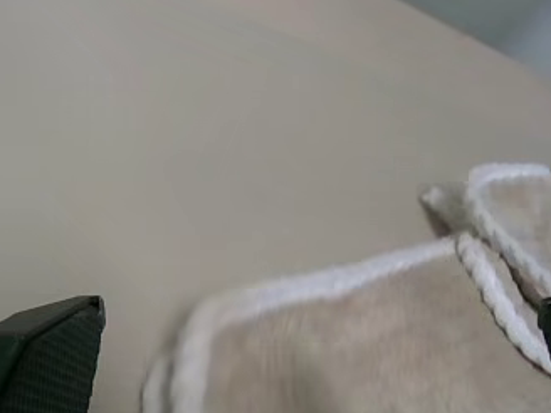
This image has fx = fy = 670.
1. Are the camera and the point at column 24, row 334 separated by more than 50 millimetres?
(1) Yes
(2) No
(1)
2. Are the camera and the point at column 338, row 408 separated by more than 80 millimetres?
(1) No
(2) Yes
(2)
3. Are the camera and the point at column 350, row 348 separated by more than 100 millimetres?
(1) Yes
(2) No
(1)
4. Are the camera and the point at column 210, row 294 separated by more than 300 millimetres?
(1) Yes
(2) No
(2)
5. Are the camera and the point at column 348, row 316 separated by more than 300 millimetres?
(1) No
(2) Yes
(1)
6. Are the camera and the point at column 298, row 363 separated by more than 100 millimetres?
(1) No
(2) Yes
(2)
